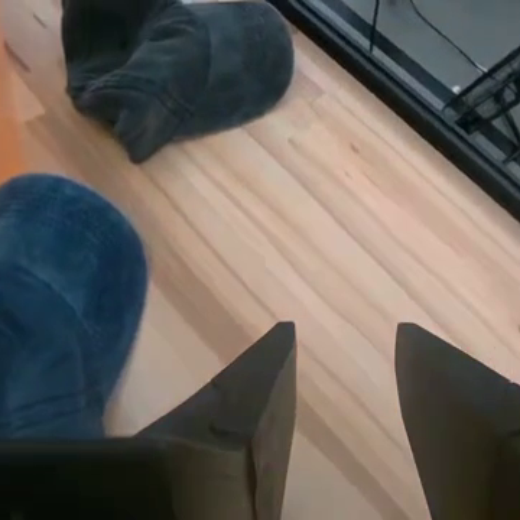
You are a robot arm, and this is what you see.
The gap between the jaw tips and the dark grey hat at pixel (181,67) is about 0.335 m.
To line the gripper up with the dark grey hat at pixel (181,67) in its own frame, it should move 0.114 m left and 0.071 m up.
